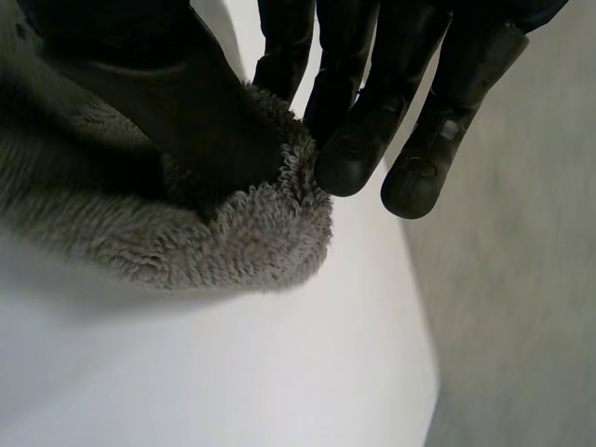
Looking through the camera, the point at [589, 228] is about 504 mm away.
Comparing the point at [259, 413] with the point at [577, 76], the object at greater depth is the point at [577, 76].
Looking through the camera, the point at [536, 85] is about 511 mm away.
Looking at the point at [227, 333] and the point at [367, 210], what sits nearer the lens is the point at [227, 333].
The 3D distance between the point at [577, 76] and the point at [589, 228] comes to 207 mm.
